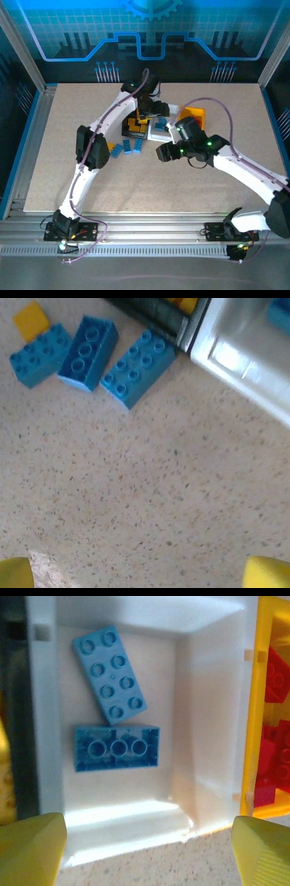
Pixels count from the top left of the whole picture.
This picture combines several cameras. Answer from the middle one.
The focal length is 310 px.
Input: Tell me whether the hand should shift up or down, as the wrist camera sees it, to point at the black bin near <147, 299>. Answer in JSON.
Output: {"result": "up"}
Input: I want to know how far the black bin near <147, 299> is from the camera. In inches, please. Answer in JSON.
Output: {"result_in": 10}
